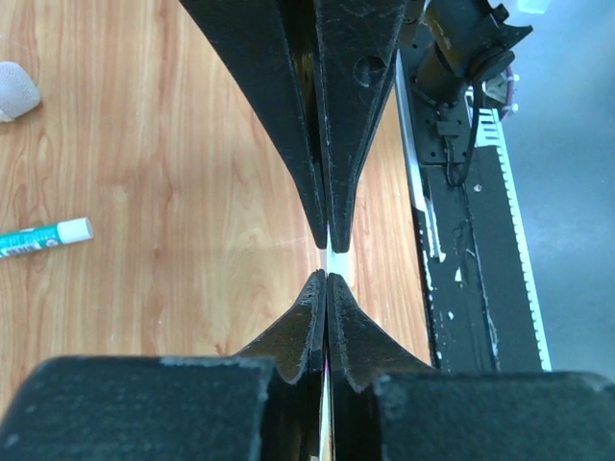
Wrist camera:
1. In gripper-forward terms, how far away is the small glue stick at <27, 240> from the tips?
About 13.3 centimetres, forward only.
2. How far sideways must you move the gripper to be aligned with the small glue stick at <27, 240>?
I'd say 25.5 centimetres left.
